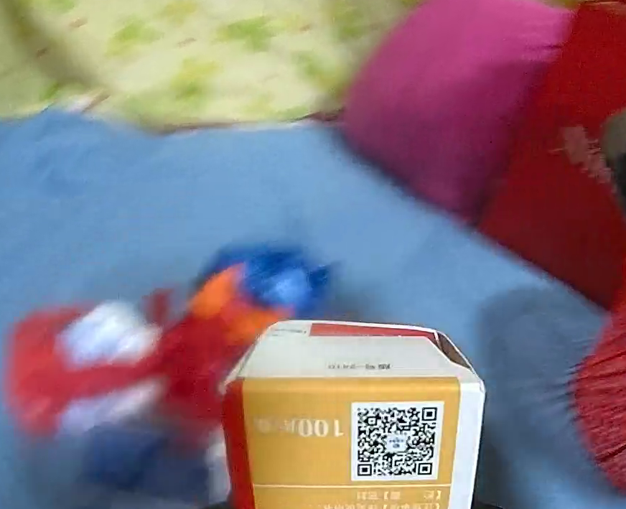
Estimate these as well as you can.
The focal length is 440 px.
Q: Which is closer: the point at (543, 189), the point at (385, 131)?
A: The point at (543, 189).
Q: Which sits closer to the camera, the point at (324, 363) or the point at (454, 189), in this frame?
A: The point at (324, 363).
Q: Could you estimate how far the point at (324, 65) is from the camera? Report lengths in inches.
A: ~35.9 inches.
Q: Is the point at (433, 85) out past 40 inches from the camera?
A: No.
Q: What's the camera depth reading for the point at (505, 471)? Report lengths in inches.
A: ~10.8 inches.
